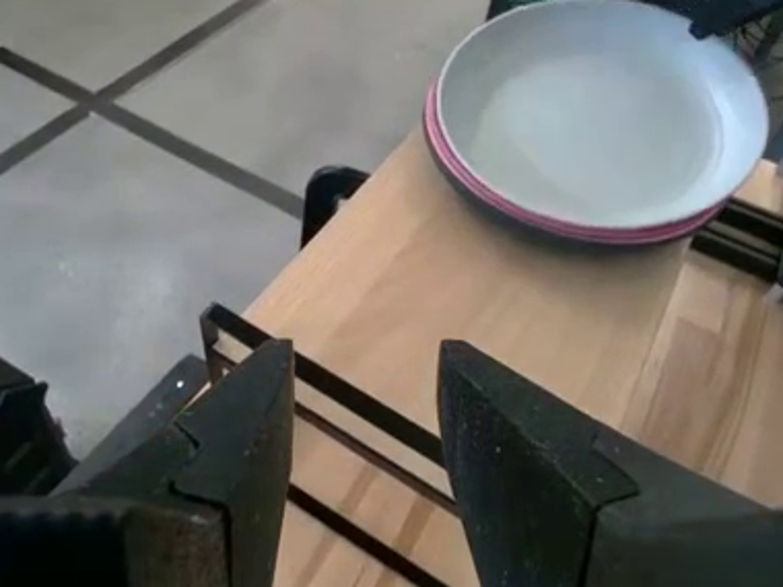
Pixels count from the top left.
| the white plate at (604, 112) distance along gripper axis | 36.5 centimeters |
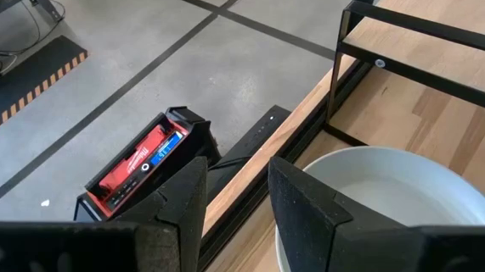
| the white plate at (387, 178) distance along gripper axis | 15.8 centimeters |
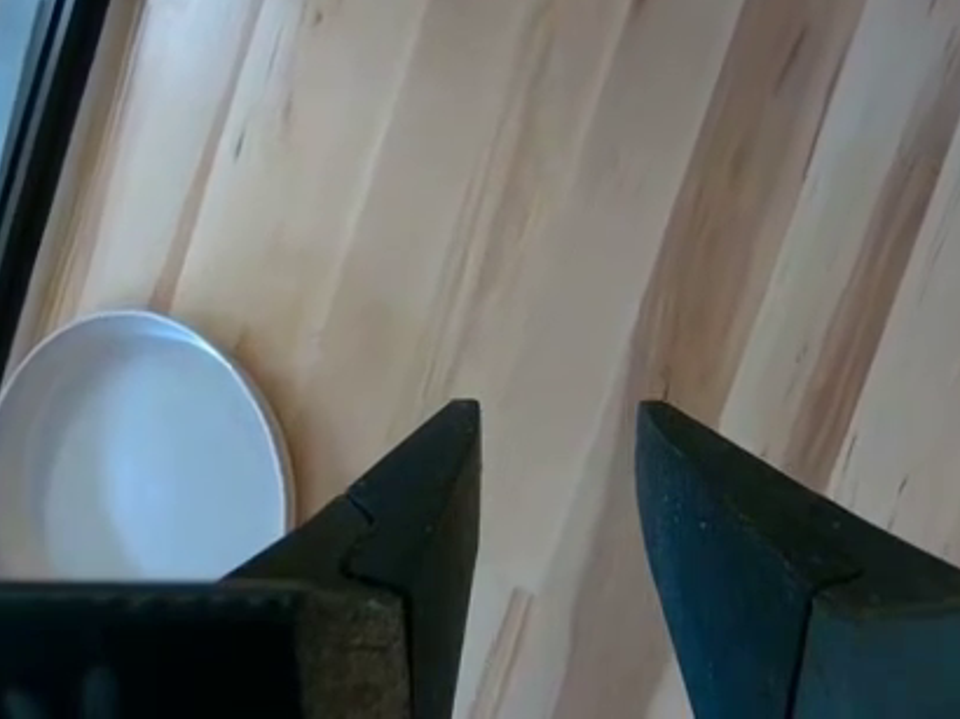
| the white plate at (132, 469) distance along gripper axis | 23.4 centimeters |
